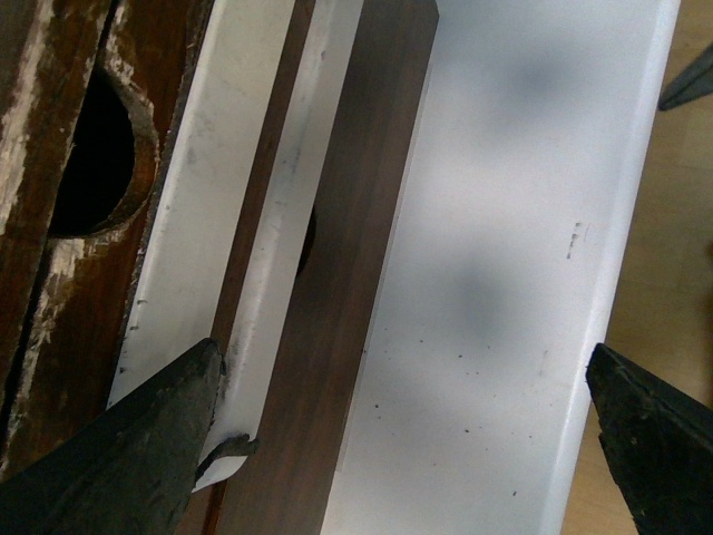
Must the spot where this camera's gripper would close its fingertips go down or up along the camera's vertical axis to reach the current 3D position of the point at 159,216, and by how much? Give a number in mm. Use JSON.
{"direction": "up", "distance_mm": 32}

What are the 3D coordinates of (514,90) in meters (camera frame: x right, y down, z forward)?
(0.094, -0.108, 0.262)

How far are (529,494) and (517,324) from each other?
0.288 ft

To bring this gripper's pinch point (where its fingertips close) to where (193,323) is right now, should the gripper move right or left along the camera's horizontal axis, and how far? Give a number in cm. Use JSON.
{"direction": "left", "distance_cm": 5.4}

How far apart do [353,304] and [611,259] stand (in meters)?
0.136

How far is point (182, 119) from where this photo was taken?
0.353 feet

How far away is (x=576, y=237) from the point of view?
237 millimetres

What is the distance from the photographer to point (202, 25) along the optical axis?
0.108m

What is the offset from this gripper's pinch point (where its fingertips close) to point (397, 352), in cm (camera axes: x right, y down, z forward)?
(1.4, 2.9, 16.6)

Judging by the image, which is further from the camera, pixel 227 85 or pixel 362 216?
pixel 362 216

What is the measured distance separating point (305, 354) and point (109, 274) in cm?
11.6

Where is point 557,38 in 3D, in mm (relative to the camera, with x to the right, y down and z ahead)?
(117, -137, 256)

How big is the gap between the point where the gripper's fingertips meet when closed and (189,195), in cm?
6.5

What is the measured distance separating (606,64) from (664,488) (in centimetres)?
24.2

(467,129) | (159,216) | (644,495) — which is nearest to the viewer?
(644,495)

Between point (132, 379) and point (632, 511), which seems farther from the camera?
point (132, 379)

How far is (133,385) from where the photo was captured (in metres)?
0.108

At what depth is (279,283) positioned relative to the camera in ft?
0.395

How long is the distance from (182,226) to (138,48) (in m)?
0.041

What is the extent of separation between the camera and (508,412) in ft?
0.783

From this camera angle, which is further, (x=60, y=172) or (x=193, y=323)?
(x=193, y=323)

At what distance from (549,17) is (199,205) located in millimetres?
250

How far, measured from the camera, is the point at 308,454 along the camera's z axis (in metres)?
0.233

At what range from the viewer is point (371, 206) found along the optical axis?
0.243 m

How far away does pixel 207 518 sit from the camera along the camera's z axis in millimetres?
163

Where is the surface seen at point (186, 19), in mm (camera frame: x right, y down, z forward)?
(-41, -61, 106)

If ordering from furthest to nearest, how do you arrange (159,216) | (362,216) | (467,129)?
(467,129) → (362,216) → (159,216)
